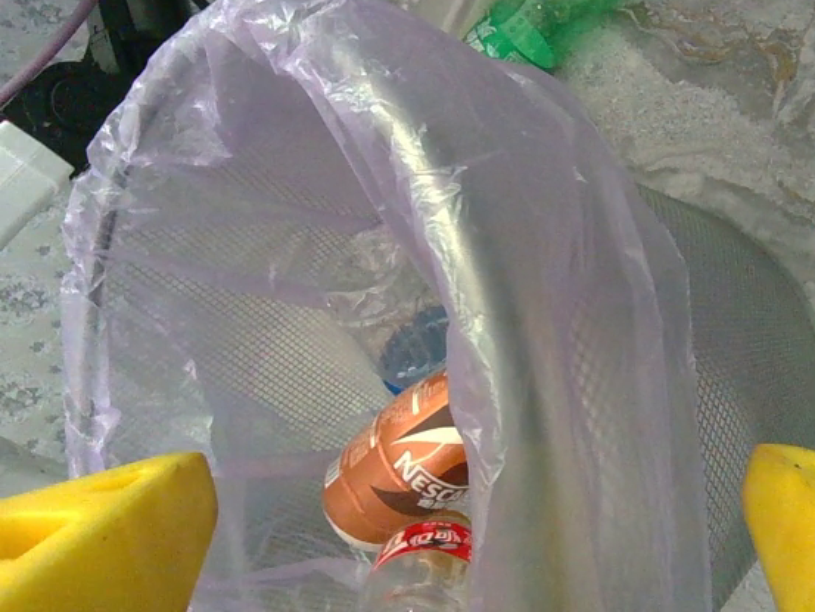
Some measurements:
What's the depth of the red-labelled bottle @ (x=420, y=553) in this frame?
23.1cm

Find the depth of the green-labelled bottle @ (x=553, y=0).
37.1cm

sideways offset the red-labelled bottle @ (x=420, y=553) vs gripper
left by 2.2cm

left or right of the jaws: the green-labelled bottle @ (x=553, y=0)
right

As seen by the hand camera, should the hand move up or down to line up on the red-labelled bottle @ (x=420, y=553)?
down

How much up or down, in gripper terms, separates the jaws' aim from the green-labelled bottle @ (x=553, y=0)?
up by 6.5cm

